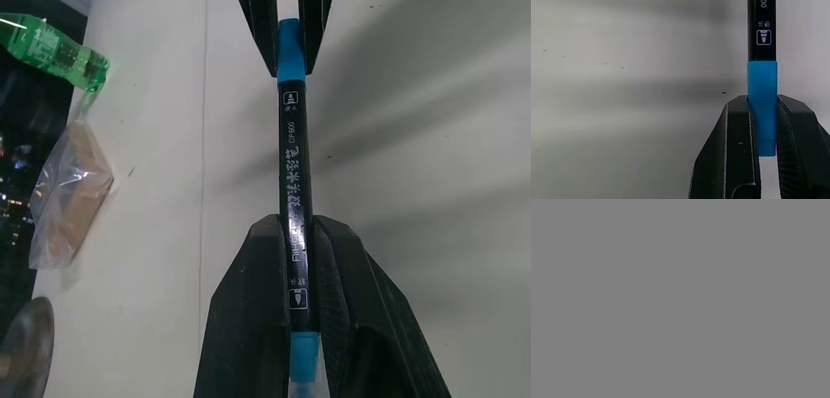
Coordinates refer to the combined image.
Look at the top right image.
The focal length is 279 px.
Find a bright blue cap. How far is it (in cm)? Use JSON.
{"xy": [762, 89], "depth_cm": 9.7}
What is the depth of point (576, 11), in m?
0.129
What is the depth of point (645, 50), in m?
0.143
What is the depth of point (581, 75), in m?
0.126
